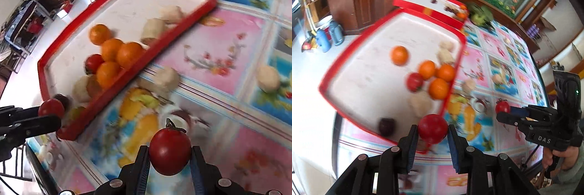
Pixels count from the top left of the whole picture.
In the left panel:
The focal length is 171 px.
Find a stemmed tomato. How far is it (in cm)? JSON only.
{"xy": [170, 154], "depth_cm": 10.6}
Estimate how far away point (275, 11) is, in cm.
18.5
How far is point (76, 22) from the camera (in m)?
0.277
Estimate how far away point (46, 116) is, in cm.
13.7
